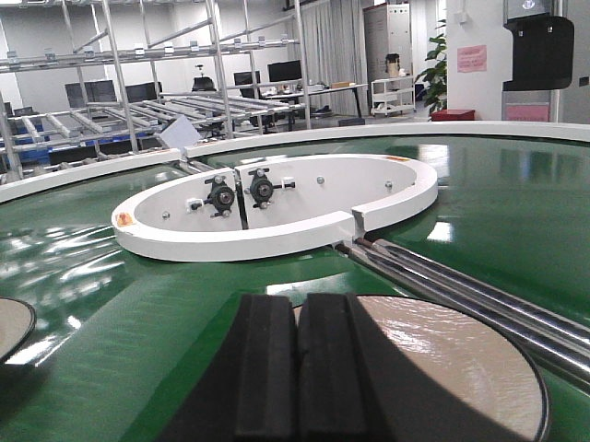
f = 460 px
Prompt: Estimate depth: the spot at column 426, row 171. Use meters. Roughly is fine. Use a full sentence.
Response: Seen from the camera, the spot at column 426, row 171 lies at a depth of 0.88m.

Prompt: how much deeper in the frame is the spot at column 99, row 193 than the spot at column 128, row 365
Use meters. Roughly is fine. Use a full sentence.
Response: The range offset of the spot at column 99, row 193 beyond the spot at column 128, row 365 is 0.76m.

Prompt: What is the distance between the camera and the spot at column 171, row 234 (meters)? Roughly is fine. Use a full sentence.
Response: Seen from the camera, the spot at column 171, row 234 lies at a depth of 0.69m.

Prompt: The spot at column 584, row 15 closer than the spot at column 492, row 172? True or false?
Response: False

Prompt: Say whether the spot at column 220, row 184 is located less than 1.6m from the camera that shot this. True or false?
Response: True

Prompt: Roughly how far is the spot at column 492, row 172 from the spot at column 220, row 184 in the actual scene (meters)? Roughly is fine. Use a full sentence.
Response: The distance from the spot at column 492, row 172 to the spot at column 220, row 184 is 0.61m.

